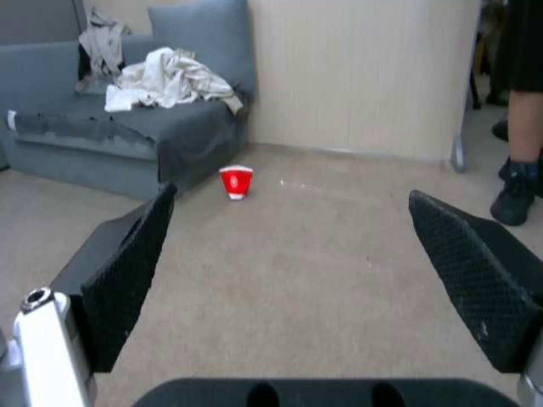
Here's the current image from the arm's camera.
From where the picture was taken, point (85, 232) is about 1.14 metres away.
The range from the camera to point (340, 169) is 1.39 metres.
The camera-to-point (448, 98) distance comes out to 1.30 metres.
